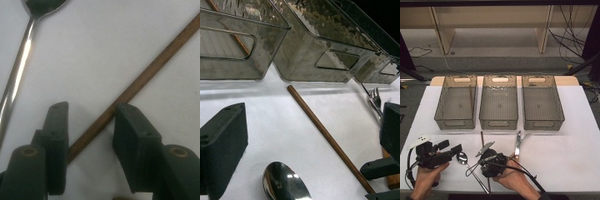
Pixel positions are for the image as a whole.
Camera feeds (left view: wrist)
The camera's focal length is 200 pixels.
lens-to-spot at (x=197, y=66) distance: 12.7 centimeters
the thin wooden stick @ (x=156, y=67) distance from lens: 12.2 centimeters
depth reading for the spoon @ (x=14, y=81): 11.1 centimeters
